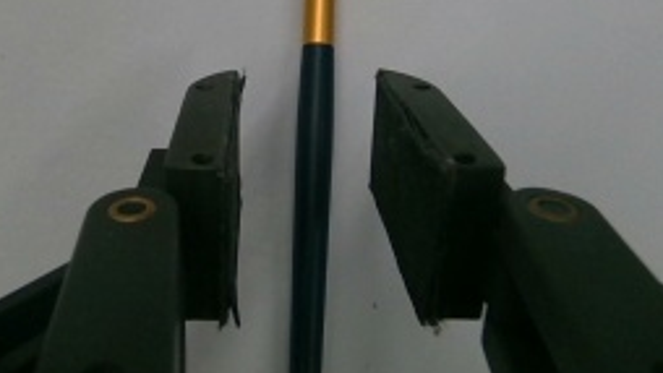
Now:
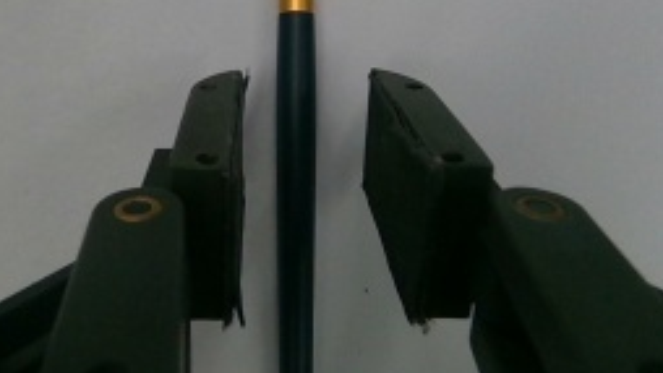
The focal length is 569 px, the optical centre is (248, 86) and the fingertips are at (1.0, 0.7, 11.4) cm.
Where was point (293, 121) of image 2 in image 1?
[311, 143]
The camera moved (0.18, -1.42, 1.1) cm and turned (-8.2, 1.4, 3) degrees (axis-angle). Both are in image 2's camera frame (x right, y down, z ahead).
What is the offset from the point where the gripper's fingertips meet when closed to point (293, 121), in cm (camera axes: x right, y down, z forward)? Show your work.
Same point in image 1: (311, 143)
Lens distortion: small
With the camera's turn undone = (311, 143) rotated by (8.2, -1.4, -3) degrees = (297, 58)
Parallax in y = 58 − 121 = -63 px
Pixels from centre = 58 − 86 = -28 px
Depth = (focal length × move down − pixels from centre × move ahead) / parallax = (569 × (-1.42) − (-28) × 1.1) / (-63) = (-807.98 − (-30.8)) / (-63) = -777.18 / (-63) = 12.3 cm
Right of the camera = (x − centre x) × depth / focal length = (293 − 248) × 12.3 / 569 = 1.0 cm
Down from the camera = (y − centre y) × depth / focal length = (121 − 86) × 12.3 / 569 = 0.8 cm
Offset = (right, down, depth) − fingertips = (1.0, 0.8, 12.3) − (1.0, 0.7, 11.4) = (0.0, 0.1, 0.9) cm
Is that point where the fingertips would close? maybe
